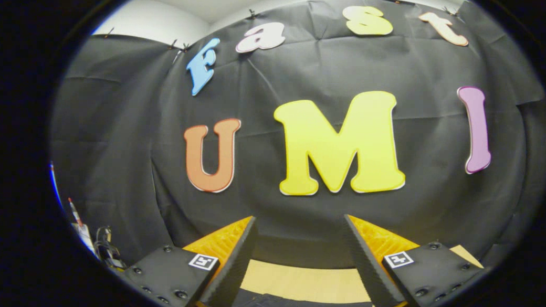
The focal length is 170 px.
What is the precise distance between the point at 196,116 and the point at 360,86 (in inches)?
28.14

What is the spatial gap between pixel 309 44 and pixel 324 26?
0.167 meters

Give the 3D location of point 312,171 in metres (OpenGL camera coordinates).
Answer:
(0.116, -0.063, -0.491)

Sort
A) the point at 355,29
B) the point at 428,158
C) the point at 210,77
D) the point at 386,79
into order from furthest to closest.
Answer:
the point at 210,77 > the point at 355,29 > the point at 386,79 > the point at 428,158

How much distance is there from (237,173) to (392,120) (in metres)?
0.562

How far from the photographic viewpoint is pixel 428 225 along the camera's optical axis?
327 millimetres

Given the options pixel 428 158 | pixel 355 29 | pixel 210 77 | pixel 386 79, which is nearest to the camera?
pixel 428 158

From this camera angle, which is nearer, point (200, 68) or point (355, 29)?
point (355, 29)

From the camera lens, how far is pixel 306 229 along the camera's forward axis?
49.0cm

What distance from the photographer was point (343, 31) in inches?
19.67

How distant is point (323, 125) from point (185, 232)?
919 mm

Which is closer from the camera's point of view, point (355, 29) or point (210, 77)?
point (355, 29)

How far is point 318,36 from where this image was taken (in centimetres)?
55.0

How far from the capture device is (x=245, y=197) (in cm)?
58.7

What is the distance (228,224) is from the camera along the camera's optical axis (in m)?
0.619

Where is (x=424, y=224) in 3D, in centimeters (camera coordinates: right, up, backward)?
(48.3, -27.8, -33.4)

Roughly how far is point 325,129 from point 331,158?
102 millimetres

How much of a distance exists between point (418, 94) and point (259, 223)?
74.0cm

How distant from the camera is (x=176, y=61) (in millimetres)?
931

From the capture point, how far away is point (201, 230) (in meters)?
0.697

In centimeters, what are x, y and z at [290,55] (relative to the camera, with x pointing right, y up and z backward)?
(5.4, 45.1, -58.0)

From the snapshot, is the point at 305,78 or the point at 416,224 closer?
the point at 416,224

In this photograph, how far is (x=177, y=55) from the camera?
37.65 inches
